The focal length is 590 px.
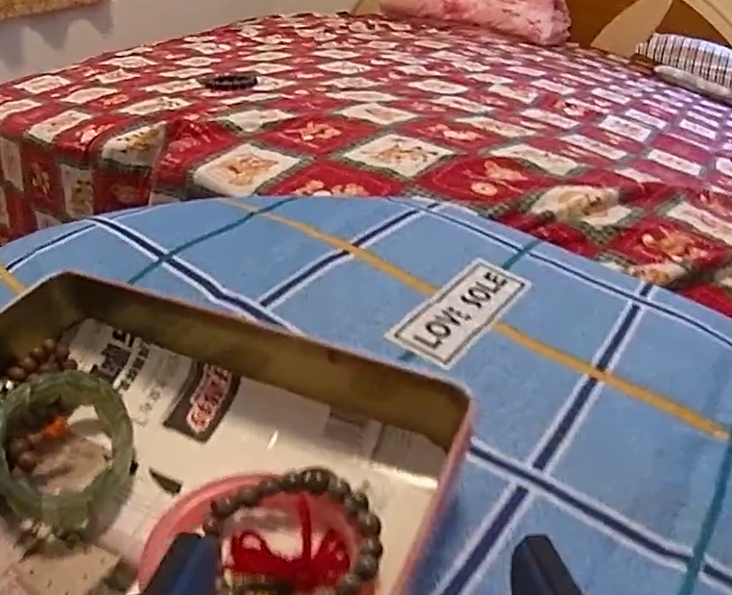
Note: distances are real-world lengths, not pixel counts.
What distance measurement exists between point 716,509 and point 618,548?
53 millimetres

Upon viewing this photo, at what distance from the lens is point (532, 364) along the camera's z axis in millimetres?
276

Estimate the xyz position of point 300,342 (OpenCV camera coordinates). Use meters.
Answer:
(-0.024, 0.017, 0.218)

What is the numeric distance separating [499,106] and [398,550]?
29.59 inches

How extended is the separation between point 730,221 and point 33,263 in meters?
0.603

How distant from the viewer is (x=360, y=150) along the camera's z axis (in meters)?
0.543

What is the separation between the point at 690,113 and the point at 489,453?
4.137 feet

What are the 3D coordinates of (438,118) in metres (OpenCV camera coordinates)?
(0.082, -0.207, 0.652)

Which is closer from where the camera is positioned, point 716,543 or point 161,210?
point 716,543

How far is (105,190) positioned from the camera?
62.8 centimetres

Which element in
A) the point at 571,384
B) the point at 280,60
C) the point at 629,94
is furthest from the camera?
the point at 629,94

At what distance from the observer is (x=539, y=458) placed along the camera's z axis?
227mm

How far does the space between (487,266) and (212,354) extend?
0.176 metres

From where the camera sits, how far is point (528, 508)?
20.6cm

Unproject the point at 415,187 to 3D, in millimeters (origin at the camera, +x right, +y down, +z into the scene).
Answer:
(41, -92, 484)

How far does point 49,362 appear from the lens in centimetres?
22.7

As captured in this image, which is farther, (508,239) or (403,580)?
(508,239)

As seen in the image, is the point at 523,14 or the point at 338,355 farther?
the point at 523,14

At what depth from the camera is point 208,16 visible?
2352 millimetres

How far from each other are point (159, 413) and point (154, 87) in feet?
2.411

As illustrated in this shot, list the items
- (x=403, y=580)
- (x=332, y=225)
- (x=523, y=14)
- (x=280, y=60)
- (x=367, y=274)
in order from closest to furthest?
(x=403, y=580), (x=367, y=274), (x=332, y=225), (x=280, y=60), (x=523, y=14)

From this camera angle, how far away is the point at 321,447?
22.5cm

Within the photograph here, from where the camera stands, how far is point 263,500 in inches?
7.45
